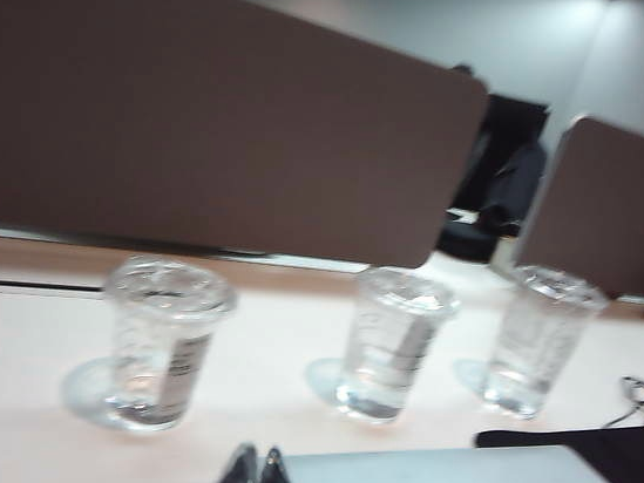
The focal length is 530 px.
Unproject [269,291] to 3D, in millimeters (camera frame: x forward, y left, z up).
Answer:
(735, 73, -69)

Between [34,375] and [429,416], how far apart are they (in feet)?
1.196

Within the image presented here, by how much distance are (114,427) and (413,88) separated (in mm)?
602

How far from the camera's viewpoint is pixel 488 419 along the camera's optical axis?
1.846 ft

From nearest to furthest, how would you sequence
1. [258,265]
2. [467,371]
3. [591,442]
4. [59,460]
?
[59,460] → [591,442] → [467,371] → [258,265]

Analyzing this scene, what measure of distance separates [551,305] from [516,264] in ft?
1.788

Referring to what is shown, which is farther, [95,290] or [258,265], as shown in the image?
[258,265]

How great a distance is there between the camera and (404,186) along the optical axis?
0.852 meters

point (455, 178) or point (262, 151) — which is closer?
point (262, 151)

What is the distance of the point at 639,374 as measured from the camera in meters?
0.809

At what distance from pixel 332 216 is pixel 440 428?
38.8 centimetres

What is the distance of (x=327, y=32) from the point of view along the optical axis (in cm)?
69.9

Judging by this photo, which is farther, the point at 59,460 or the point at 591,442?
the point at 591,442

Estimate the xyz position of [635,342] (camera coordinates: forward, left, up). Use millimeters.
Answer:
(958, -557, -181)

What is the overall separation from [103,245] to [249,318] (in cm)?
24.8

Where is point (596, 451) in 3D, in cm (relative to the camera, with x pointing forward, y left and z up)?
(54.5, -27.9, -21.5)

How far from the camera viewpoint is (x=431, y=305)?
0.464 meters

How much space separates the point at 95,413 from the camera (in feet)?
1.338

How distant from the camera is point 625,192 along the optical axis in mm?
1067

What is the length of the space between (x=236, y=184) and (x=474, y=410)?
1.377 feet

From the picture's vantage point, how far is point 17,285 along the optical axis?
1.860 ft

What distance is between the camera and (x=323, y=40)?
2.300ft

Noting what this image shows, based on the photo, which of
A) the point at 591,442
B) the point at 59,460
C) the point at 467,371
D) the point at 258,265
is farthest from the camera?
the point at 258,265
